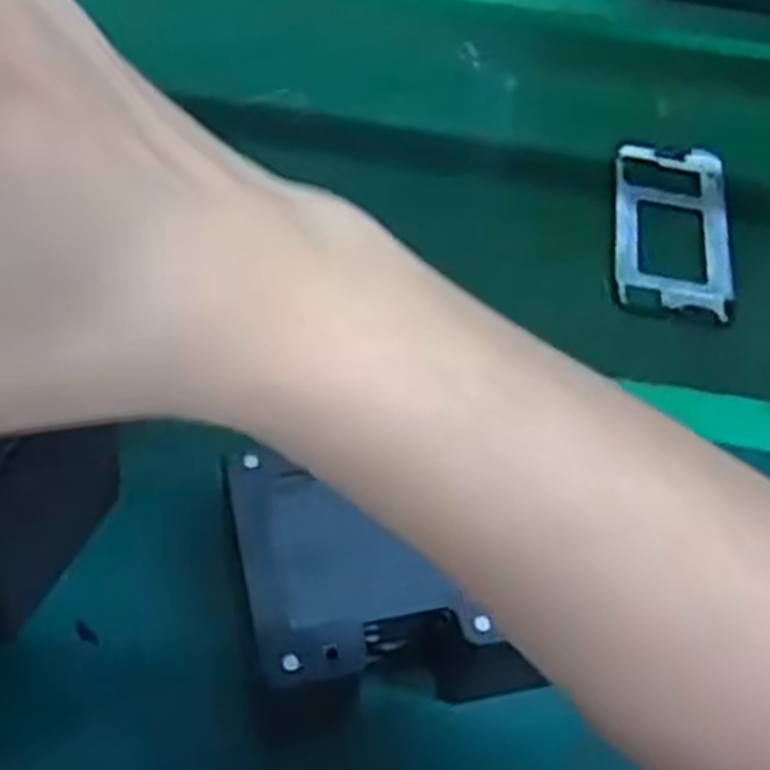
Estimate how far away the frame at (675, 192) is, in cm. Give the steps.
Edge pixels: (673, 152), (673, 312)
Physical span ≈ 10.8 cm
Apparent span = 312 − 152 = 160 px
Focal length ≈ 1060 px
Depth = focal length × physical span / apparent span = 1060 × 10.8 / 160 = 71.5 cm
